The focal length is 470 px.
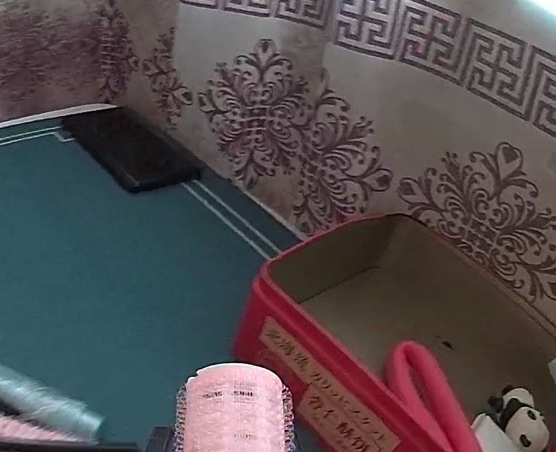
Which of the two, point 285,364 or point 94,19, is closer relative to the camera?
point 285,364

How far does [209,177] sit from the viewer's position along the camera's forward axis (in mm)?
443

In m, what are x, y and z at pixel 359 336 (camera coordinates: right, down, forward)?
(0.057, 0.074, 0.311)

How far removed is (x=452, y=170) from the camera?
32.5 cm

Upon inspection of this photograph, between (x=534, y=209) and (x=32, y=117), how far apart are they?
0.50 metres

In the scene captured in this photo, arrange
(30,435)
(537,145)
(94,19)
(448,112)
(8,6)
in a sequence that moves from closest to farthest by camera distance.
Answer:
1. (30,435)
2. (537,145)
3. (448,112)
4. (8,6)
5. (94,19)

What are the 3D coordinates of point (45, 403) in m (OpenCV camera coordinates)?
(-0.111, 0.082, 0.191)

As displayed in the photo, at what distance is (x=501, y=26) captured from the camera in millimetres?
262

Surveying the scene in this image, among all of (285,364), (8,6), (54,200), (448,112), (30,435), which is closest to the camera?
(30,435)

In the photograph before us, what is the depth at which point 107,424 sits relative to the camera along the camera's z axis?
0.678ft

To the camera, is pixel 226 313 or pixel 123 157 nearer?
pixel 226 313

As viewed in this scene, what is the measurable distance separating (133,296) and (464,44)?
0.28 meters

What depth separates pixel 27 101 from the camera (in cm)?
47.6

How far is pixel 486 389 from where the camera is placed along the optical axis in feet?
0.99

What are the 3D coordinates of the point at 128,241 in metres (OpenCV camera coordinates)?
(-0.110, 0.009, 0.333)

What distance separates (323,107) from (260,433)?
272 mm

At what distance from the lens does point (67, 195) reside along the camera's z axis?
1.188 ft

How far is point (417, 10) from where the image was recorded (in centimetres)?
28.6

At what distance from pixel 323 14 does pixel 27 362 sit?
331 millimetres

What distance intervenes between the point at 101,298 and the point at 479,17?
1.028 feet

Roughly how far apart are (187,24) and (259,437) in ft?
1.28

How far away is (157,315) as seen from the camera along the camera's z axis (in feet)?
0.92

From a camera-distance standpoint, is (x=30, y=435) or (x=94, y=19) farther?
(x=94, y=19)
